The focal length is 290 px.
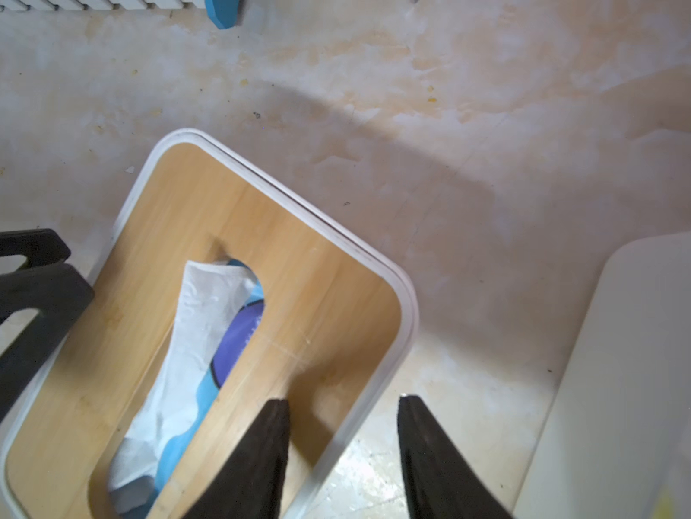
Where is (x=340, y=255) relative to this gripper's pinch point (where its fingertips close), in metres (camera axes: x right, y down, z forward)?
(0.000, -0.051, 0.004)

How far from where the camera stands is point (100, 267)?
122mm

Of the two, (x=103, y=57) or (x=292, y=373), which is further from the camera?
(x=103, y=57)

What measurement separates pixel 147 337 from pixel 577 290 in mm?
189

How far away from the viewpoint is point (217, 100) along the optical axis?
0.609 feet

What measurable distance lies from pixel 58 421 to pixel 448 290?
184 millimetres

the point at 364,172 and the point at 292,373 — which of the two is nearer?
the point at 292,373

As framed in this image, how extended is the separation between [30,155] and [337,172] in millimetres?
253

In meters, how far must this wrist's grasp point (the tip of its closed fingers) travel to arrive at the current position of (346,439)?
0.006

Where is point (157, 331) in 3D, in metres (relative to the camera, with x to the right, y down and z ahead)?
(-0.075, 0.027, 0.115)

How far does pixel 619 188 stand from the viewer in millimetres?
135

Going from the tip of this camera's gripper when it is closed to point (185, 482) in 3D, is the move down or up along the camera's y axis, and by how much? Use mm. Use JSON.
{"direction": "down", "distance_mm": 28}

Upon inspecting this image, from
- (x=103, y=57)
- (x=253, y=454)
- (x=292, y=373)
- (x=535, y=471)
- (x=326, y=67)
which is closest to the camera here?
(x=253, y=454)

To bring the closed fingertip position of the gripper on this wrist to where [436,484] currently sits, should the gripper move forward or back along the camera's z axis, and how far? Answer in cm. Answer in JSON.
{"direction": "back", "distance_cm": 3.2}

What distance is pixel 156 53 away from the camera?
0.653 feet

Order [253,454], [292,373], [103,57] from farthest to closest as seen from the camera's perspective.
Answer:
[103,57] → [292,373] → [253,454]

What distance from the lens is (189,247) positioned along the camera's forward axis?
0.371 ft

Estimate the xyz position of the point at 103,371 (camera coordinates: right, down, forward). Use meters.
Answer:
(-0.101, 0.043, 0.118)

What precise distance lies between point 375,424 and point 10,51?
39.1cm

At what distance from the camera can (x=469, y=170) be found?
0.491ft

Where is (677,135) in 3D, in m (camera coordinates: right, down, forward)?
(0.147, -0.051, 0.131)

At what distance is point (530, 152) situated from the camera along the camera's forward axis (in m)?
0.144

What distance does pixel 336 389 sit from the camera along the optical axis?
98 mm

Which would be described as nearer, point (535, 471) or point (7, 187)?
point (535, 471)

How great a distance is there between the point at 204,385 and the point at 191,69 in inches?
7.48

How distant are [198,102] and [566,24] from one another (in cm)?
21.1

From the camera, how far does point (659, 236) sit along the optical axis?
0.394 feet
